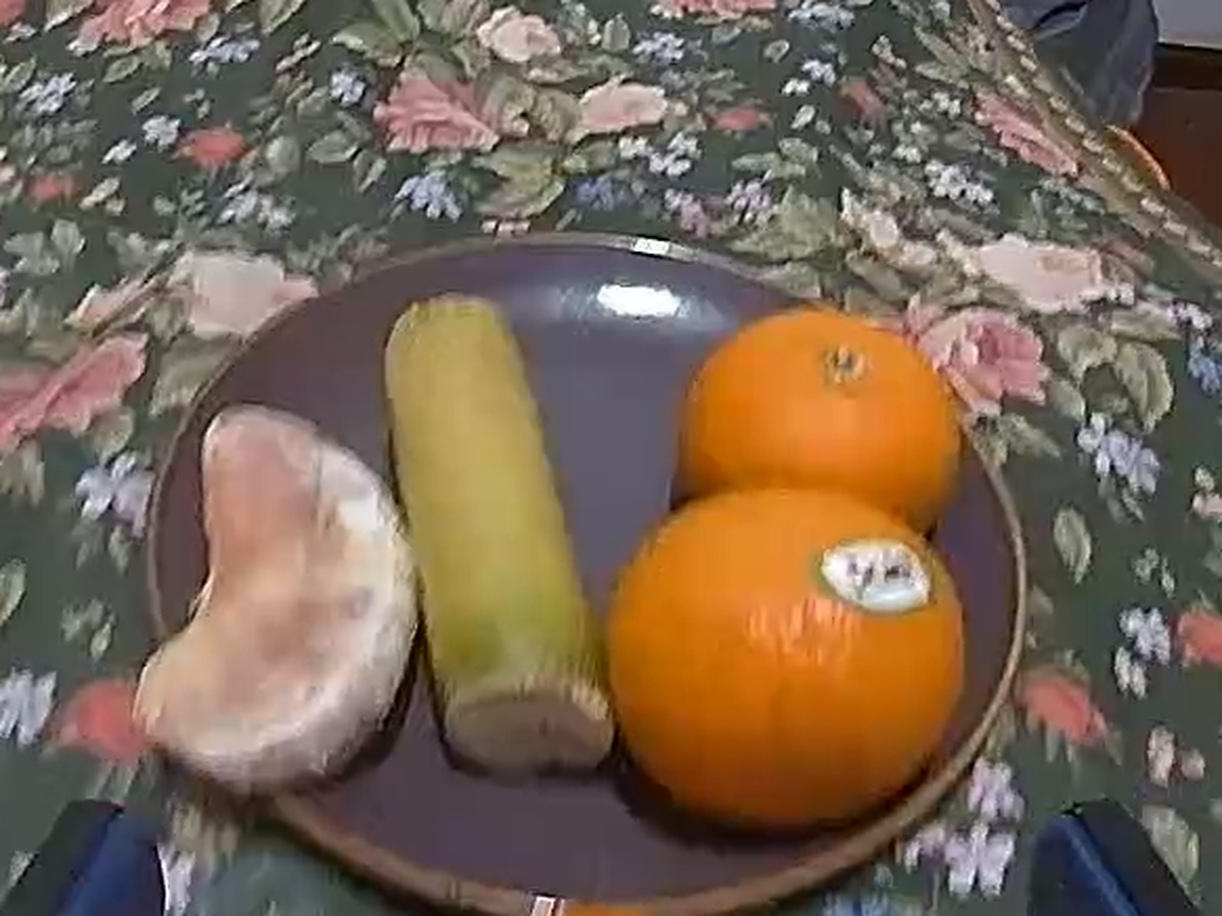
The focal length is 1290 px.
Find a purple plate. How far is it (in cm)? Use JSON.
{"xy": [615, 321], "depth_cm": 33.9}
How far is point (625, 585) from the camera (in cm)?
23.8
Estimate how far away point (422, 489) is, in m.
0.266
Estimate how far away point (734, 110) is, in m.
0.474
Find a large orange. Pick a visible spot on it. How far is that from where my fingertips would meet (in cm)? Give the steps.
Where the fingertips would meet: pixel (597, 812), depth ≈ 13.1 cm
Large orange: pixel (789, 650), depth ≈ 21.3 cm
Ahead = object depth - fingertip depth = 21.3 - 13.1 = 8.2 cm
Right of the fingertips ≈ 3.2 cm
Down from the fingertips ≈ -0.6 cm
Distance = sqrt(ahead^2 + right^2 + down^2) = sqrt(8.2^2 + 3.2^2 + (-0.6)^2) = 8.8 cm
